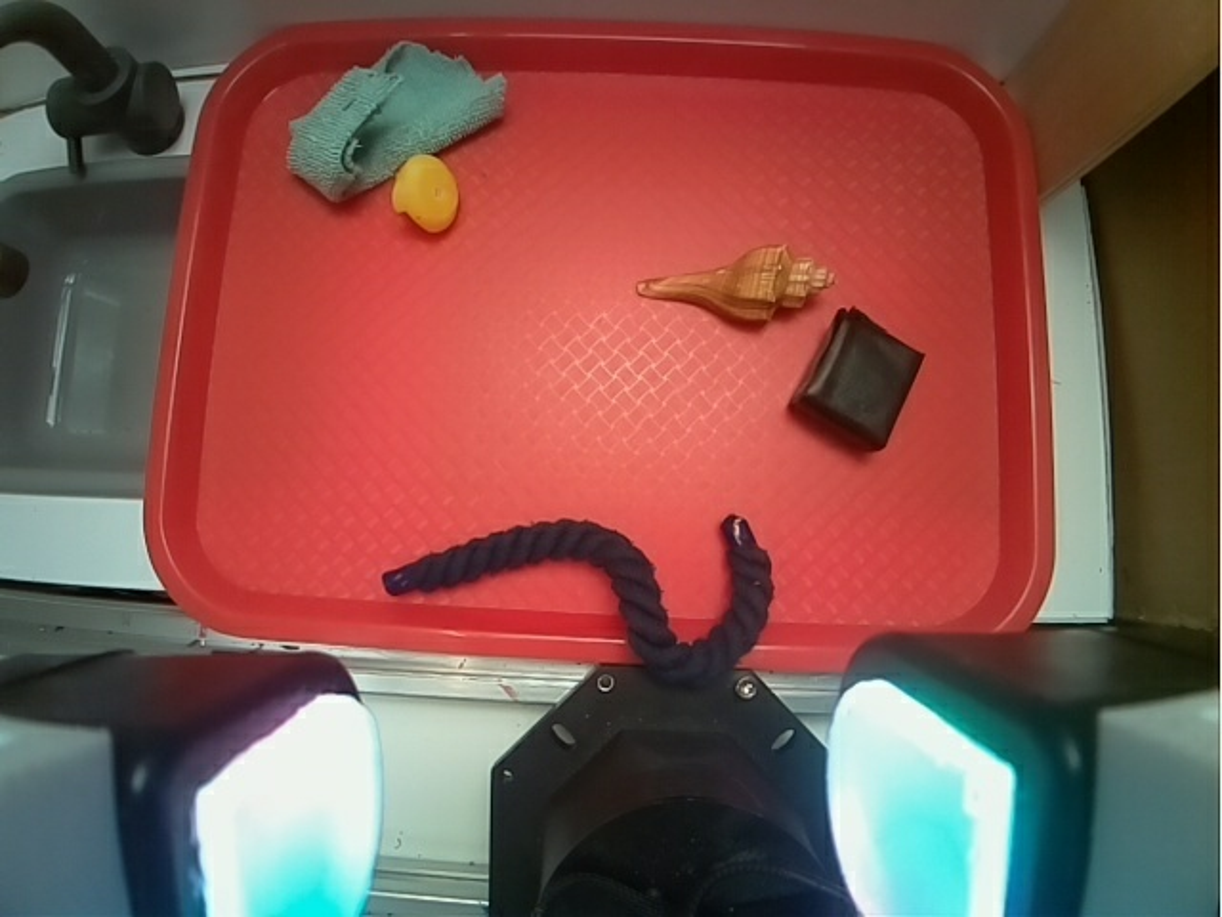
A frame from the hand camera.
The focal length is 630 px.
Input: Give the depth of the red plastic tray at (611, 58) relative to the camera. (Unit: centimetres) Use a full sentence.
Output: From where the picture was taken, the red plastic tray at (611, 58) is about 30.5cm away.
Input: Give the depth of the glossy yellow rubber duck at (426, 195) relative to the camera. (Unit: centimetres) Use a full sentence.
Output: From where the picture was taken, the glossy yellow rubber duck at (426, 195) is about 28.4cm away.
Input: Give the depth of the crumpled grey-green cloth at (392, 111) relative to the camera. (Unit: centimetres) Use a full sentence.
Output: From where the picture was taken, the crumpled grey-green cloth at (392, 111) is about 30.1cm away.
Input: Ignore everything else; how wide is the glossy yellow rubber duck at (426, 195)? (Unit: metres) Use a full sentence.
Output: The physical width of the glossy yellow rubber duck at (426, 195) comes out to 0.031m.
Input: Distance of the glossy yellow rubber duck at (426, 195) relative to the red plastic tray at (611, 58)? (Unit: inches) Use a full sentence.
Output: Measured in 3D, the distance from the red plastic tray at (611, 58) to the glossy yellow rubber duck at (426, 195) is 4.7in.
